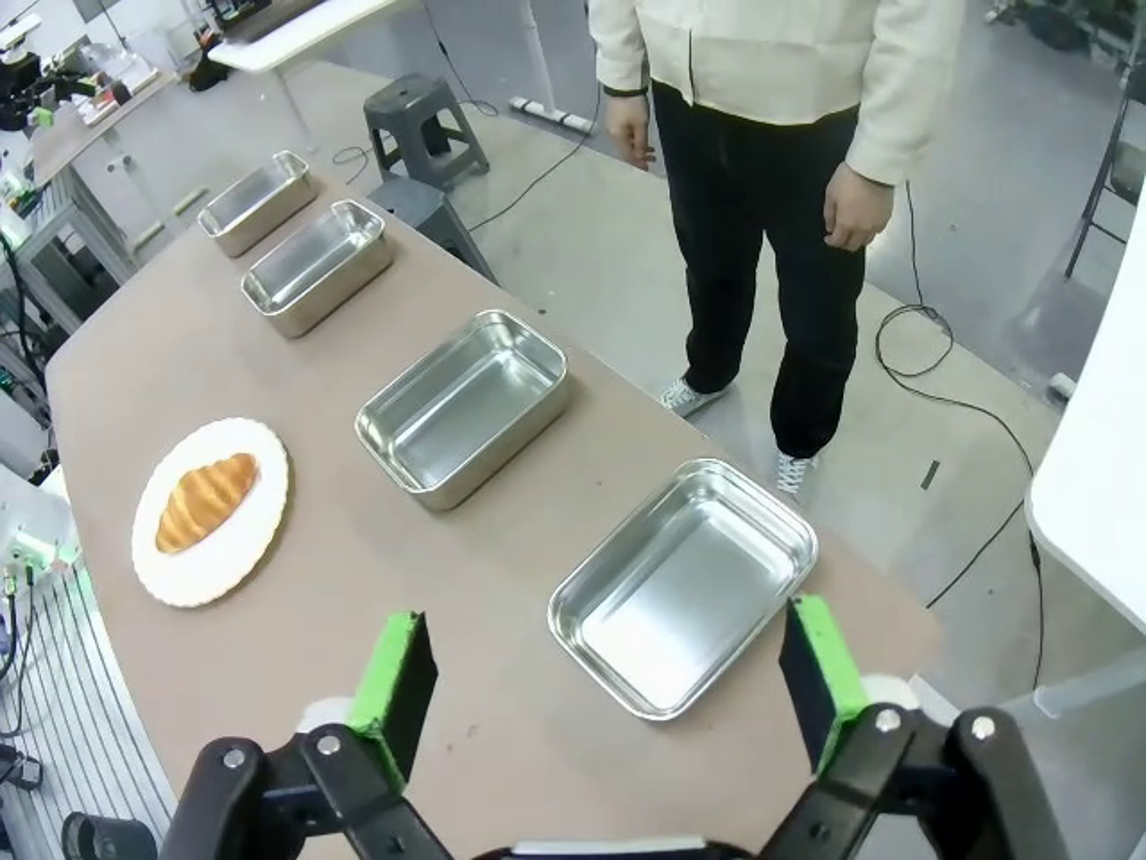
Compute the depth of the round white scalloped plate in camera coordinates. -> Roughly 57.2 cm.
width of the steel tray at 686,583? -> Roughly 13.2 cm.
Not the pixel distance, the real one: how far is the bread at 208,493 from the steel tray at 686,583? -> Roughly 47.9 cm.
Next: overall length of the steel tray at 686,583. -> Roughly 18.9 cm.
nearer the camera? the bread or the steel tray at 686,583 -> The steel tray.
